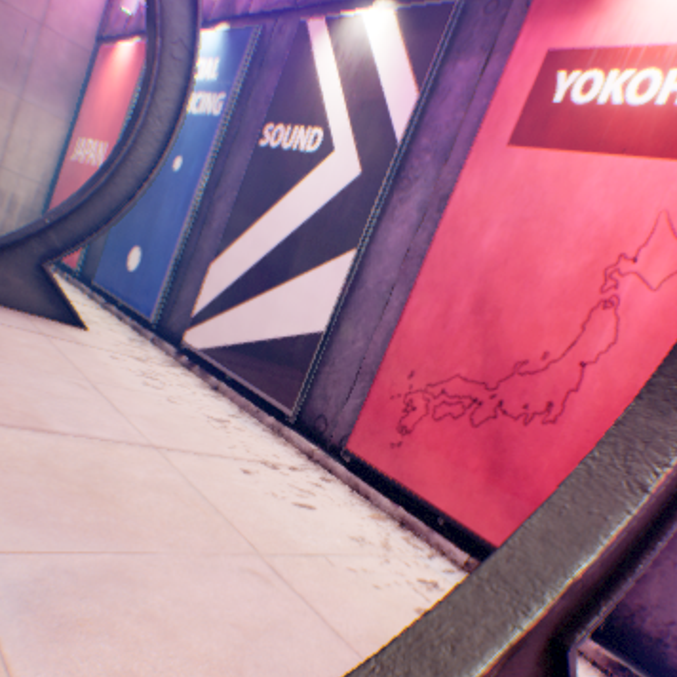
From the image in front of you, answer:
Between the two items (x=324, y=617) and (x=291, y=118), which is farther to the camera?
(x=291, y=118)

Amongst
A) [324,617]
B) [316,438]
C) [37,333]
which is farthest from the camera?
[37,333]

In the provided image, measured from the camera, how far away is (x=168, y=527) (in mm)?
3288

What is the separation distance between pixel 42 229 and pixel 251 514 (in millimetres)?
5017

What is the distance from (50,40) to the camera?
13.6 m

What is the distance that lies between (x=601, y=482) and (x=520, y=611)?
623mm

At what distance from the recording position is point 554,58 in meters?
5.22

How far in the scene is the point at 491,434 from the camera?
4655 millimetres

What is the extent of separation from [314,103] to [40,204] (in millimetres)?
9371

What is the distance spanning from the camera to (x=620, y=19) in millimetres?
4885

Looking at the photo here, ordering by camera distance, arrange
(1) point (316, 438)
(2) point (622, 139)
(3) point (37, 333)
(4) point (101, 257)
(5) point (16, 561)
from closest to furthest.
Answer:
(5) point (16, 561) → (2) point (622, 139) → (1) point (316, 438) → (3) point (37, 333) → (4) point (101, 257)

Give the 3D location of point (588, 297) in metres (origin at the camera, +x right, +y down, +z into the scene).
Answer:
(1.79, -0.26, 4.42)

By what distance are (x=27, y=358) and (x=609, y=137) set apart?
5.15 m

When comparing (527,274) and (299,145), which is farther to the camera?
(299,145)

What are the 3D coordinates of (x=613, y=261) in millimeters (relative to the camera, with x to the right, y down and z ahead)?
(1932, -510, 4372)

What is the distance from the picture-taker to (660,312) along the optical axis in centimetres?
404

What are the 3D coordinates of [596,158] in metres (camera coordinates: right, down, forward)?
(1.91, -1.29, 4.70)

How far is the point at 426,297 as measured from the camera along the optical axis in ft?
18.0

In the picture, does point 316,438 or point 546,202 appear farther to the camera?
point 316,438

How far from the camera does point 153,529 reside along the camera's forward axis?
3.20 meters

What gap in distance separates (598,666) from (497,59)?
507 cm

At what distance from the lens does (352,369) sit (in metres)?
6.11

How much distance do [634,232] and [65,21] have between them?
44.3 ft
